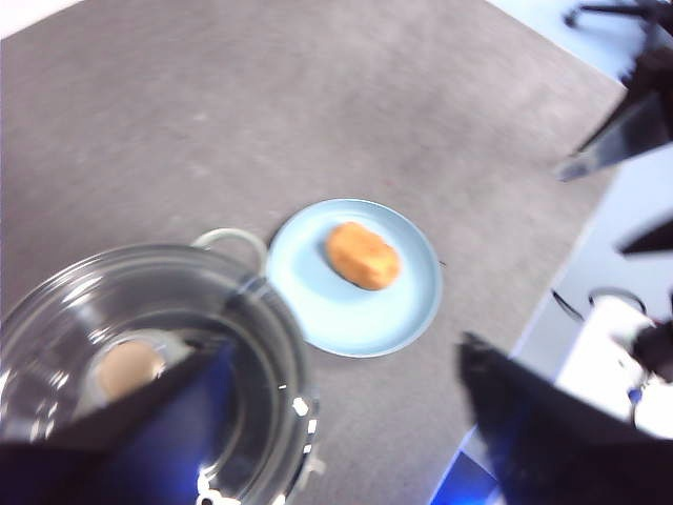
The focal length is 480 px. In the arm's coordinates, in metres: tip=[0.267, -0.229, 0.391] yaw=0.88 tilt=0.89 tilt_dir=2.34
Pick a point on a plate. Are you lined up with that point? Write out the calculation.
Plate: pixel (347, 320)
Spot straight below the gripper: (302, 465)
Error right in the picture ≈ 0.051 m
Error up in the picture ≈ 0.166 m
Picture right, in the arm's axes = (cos(yaw), sin(yaw)) = (cos(0.88), sin(0.88)) = (0.637, 0.771)
Picture up, in the arm's axes = (-sin(yaw), cos(yaw)) = (-0.771, 0.637)
Move = error right × picture right + error up × picture up = 0.051 × (0.637, 0.771) + 0.166 × (-0.771, 0.637) = (-0.095, 0.145) m
Goal = tip + move = (0.267, -0.229) + (-0.095, 0.145) = (0.172, -0.084) m
Distance to move = √((-0.095)² + 0.145²) = 0.173 m
Lined up (within 0.02 m)? 0.173 ≥ 0.02, so no
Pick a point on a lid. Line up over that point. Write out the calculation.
Lid: pixel (122, 315)
Spot straight below the gripper: (302, 465)
Error right in the picture ≈ -0.156 m
Error up in the picture ≈ 0.119 m
Picture right, in the arm's axes = (cos(yaw), sin(yaw)) = (cos(0.88), sin(0.88)) = (0.637, 0.771)
Picture up, in the arm's axes = (-sin(yaw), cos(yaw)) = (-0.771, 0.637)
Move = error right × picture right + error up × picture up = -0.156 × (0.637, 0.771) + 0.119 × (-0.771, 0.637) = (-0.191, -0.044) m
Goal = tip + move = (0.267, -0.229) + (-0.191, -0.044) = (0.076, -0.273) m
Distance to move = √((-0.191)² + (-0.044)²) = 0.196 m
Already lined up (within 0.02 m)? 0.196 ≥ 0.02, so no
